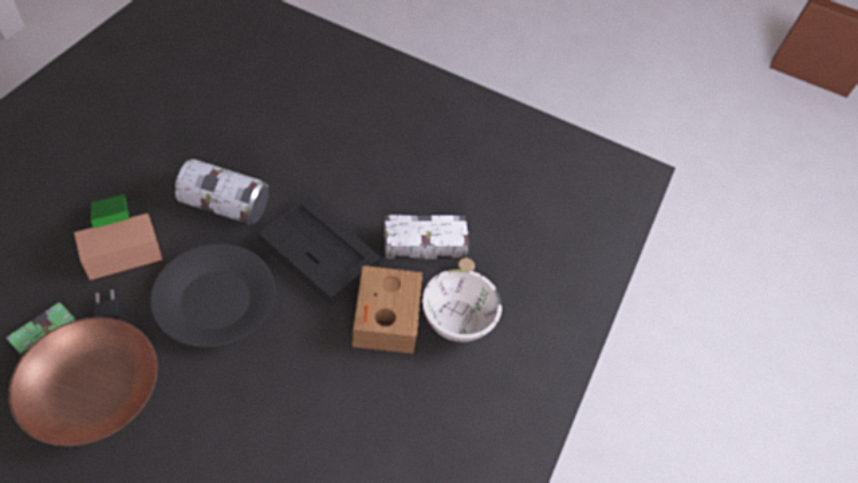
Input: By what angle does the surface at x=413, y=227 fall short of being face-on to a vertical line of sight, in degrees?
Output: 0 degrees
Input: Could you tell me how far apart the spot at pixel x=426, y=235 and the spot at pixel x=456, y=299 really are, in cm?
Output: 10.6 centimetres
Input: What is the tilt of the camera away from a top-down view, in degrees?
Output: 36 degrees
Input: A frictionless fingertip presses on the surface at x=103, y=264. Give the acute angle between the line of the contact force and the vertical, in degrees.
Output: 90 degrees
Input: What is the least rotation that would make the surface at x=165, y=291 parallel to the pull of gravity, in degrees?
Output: 62 degrees
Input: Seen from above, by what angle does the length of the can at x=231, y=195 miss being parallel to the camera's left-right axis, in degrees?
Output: 17 degrees
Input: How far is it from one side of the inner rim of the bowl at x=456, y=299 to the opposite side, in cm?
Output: 9.9 centimetres
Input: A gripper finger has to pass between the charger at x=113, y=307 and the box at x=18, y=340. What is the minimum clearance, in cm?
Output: 2.4 centimetres
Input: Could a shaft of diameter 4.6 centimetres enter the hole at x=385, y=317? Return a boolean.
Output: false
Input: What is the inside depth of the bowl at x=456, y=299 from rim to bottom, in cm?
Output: 4.5 centimetres
